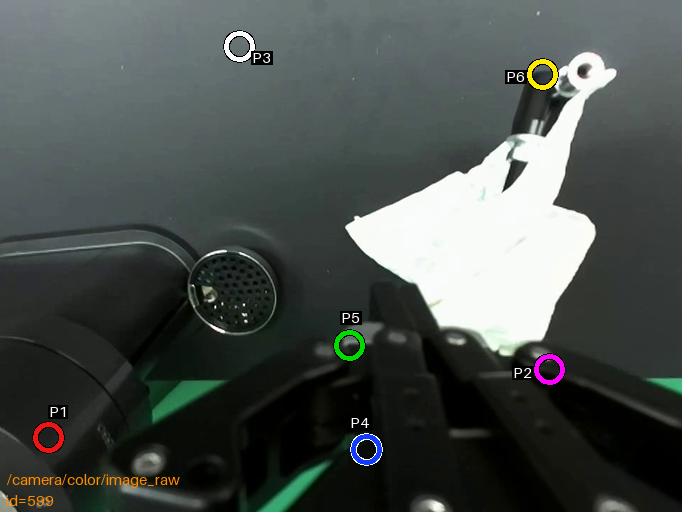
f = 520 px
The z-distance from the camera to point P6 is 31.2cm.
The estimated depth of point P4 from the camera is 9.3cm.
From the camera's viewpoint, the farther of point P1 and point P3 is point P3.
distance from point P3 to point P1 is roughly 33.8cm
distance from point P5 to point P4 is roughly 4.2cm
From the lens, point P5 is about 13.3cm away.
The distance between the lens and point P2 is 11.9cm.
